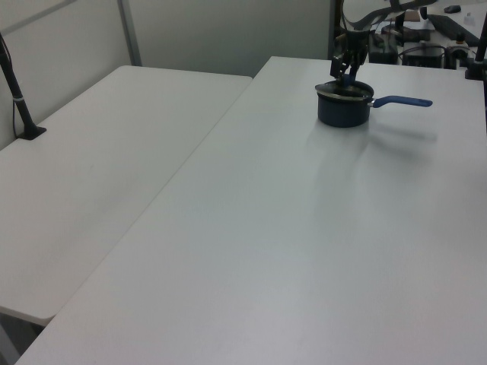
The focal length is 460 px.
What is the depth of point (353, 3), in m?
1.101
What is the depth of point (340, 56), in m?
1.315
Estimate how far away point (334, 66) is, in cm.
132.9
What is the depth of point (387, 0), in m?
1.041
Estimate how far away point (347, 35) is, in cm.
129.1
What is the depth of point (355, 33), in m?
1.289
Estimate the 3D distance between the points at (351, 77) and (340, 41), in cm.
14.5
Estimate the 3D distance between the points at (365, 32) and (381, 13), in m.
0.222
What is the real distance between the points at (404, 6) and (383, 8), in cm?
5.0
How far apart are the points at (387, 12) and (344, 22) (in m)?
0.219
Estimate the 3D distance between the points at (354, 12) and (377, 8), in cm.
6.1
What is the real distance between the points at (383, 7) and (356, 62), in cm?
31.9
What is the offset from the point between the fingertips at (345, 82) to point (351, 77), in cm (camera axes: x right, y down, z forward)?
1.9, -1.7, 1.4
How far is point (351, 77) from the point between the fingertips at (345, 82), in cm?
2.9
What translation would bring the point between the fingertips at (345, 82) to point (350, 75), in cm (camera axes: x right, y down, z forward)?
1.7, -2.4, 1.2
